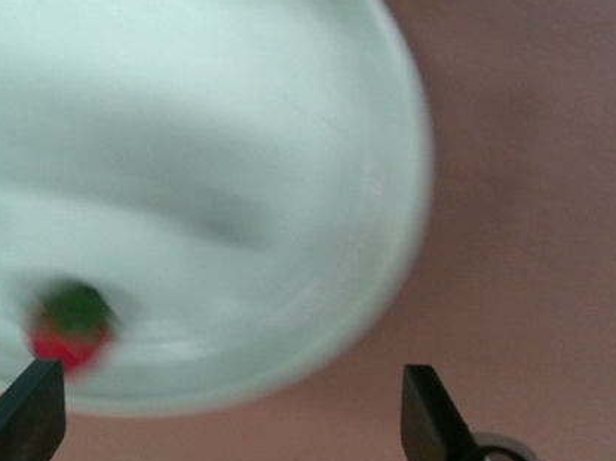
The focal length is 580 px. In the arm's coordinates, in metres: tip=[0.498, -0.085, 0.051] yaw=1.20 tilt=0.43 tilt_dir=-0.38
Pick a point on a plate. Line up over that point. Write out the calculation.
Plate: pixel (238, 39)
Where the gripper would land: (242, 272)
Offset right in the picture ~ 0.003 m
Offset up in the picture ~ 0.087 m
Picture right, in the arm's axes = (cos(yaw), sin(yaw)) = (cos(1.20), sin(1.20)) = (0.362, 0.932)
Picture up, in the arm's axes = (-sin(yaw), cos(yaw)) = (-0.932, 0.362)
Move = offset right * picture right + offset up * picture up = 0.003 * (0.362, 0.932) + 0.087 * (-0.932, 0.362) = (-0.080, 0.034) m
Target = tip + move = (0.498, -0.085) + (-0.080, 0.034) = (0.418, -0.051) m
Distance to move = sqrt((-0.080)**2 + 0.034**2) = 0.087 m
Lined up already (within 0.02 m)? 0.087 >= 0.02, so no
